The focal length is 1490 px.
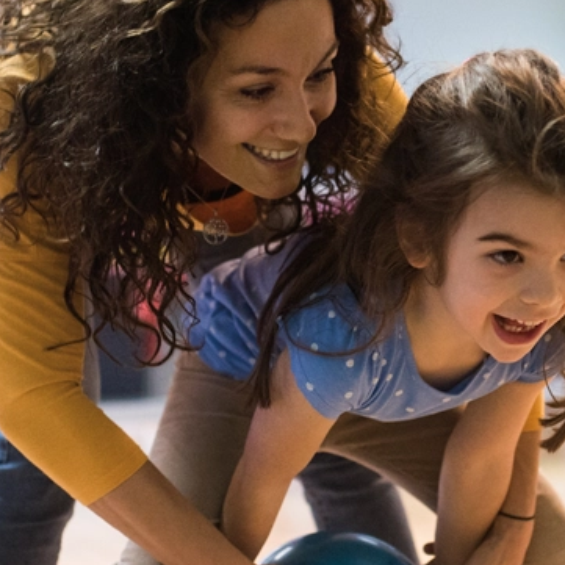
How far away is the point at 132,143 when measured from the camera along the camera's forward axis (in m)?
1.35

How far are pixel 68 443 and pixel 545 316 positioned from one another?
44cm

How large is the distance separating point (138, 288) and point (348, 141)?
0.28 metres

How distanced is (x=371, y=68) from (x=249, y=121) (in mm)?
213

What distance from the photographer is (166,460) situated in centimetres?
150

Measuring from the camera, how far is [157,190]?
1.39 metres

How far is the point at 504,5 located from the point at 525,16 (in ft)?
0.72

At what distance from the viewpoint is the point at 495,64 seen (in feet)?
4.52

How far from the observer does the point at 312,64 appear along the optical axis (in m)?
1.40

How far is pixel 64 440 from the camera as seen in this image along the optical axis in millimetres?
1354

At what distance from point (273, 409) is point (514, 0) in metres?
12.4

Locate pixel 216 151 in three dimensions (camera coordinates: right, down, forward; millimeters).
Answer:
(-61, -124, 1422)

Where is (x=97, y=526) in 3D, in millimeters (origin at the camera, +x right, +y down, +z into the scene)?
(-395, 524, 3240)

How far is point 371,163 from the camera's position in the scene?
149 cm

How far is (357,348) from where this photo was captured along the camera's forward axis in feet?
4.46

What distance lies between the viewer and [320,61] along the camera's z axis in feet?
4.64

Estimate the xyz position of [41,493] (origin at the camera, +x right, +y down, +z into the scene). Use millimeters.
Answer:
(-243, 214, 1531)

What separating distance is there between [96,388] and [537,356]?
47cm
